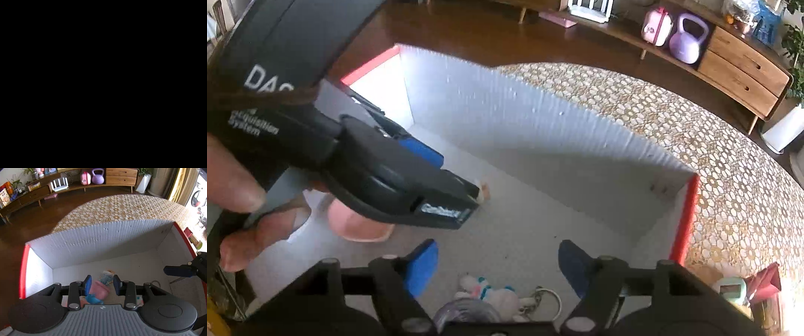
### How far is the box at <90, 240> from where the picture was taken?
roughly 6.2 in

### I'd like to know the distance between the doll at <99, 290> and the spot at pixel <129, 209>.
roughly 12.0 in

### What distance is the spot at pixel <129, 209> from the camera at?
roughly 13.0 in

### Camera distance of the doll at <99, 290>?
roughly 6.3 in

### Which is the closer of the two, the spot at pixel <122, 229> or the spot at pixel <65, 215>?
the spot at pixel <122, 229>

### Relative to the camera, is the spot at pixel <128, 258> farther off than the spot at pixel <38, 222>?
no

### Check whether the distance from the camera to the spot at pixel <57, 214> is below 60 in.
yes

### Camera distance of the spot at pixel <158, 297>?
roughly 2.4 in

